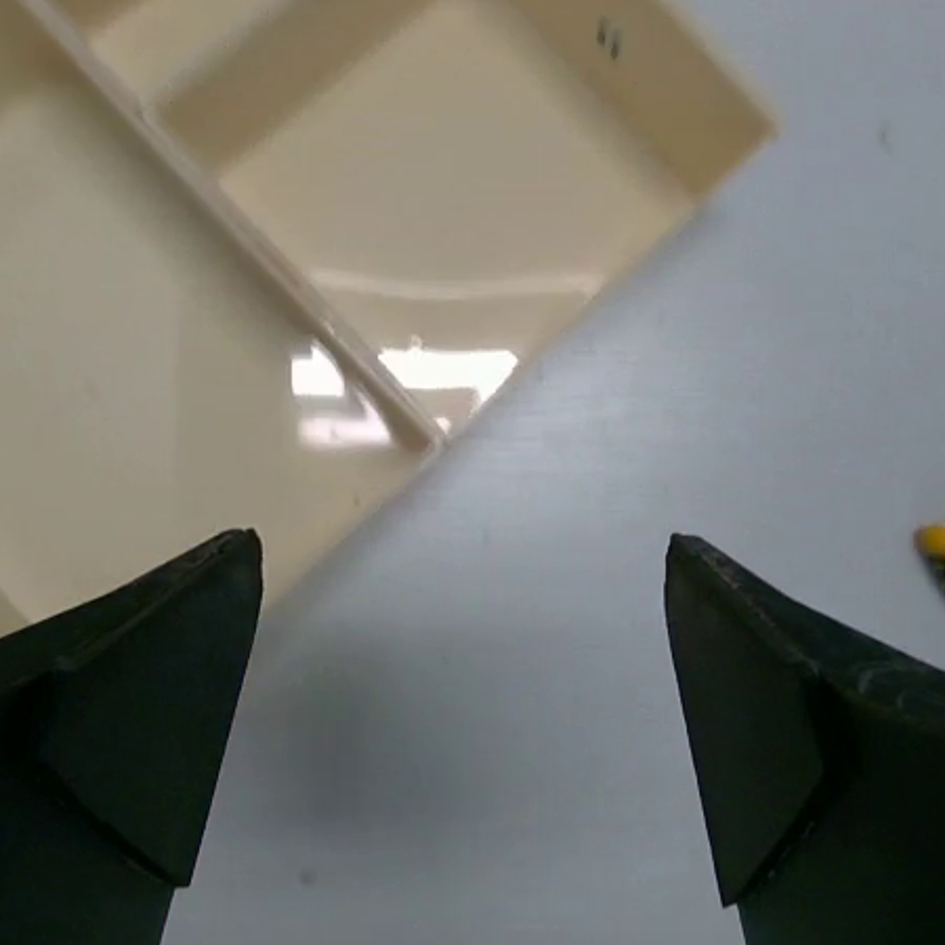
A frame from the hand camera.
Say how far the tool tip is from the tray at (72, 362). Reply in plain English.
About 0.247 meters.
